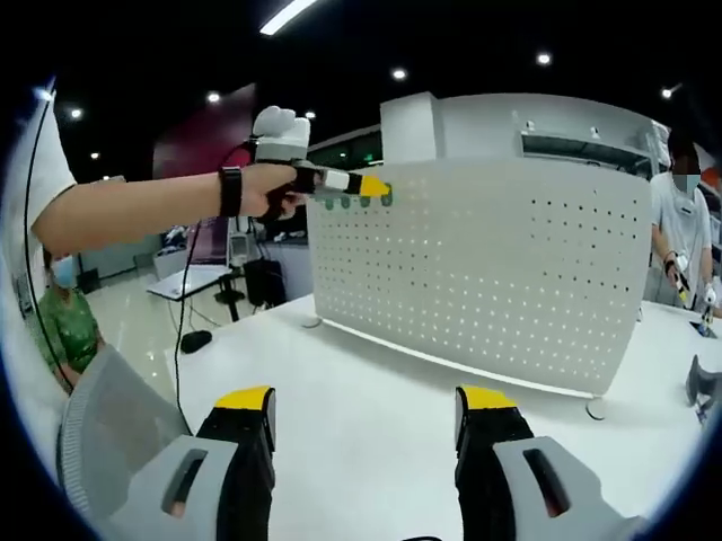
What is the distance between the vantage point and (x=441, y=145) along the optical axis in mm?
2430

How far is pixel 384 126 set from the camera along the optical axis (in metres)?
2.599

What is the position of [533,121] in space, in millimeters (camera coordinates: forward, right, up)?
(1708, 1864, 1749)

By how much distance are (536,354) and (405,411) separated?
23.6cm

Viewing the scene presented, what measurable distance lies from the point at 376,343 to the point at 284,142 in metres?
0.435

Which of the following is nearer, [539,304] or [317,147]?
[539,304]

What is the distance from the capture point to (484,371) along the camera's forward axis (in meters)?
0.382

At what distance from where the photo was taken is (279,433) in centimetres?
27.2

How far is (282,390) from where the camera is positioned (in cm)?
36.8

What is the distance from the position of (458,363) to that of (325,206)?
44.0 centimetres

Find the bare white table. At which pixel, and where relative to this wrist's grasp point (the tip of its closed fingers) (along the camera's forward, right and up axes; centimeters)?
[372, 395], offset (23.3, 0.2, -13.7)

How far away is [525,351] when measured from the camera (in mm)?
320

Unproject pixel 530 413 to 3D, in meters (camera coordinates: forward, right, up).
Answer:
(0.260, 0.259, -0.211)

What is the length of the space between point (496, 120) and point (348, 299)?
9.231 feet

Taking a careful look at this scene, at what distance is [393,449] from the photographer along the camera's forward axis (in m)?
0.251

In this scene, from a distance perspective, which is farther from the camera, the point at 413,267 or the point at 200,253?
the point at 200,253

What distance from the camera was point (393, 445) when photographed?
0.256 meters
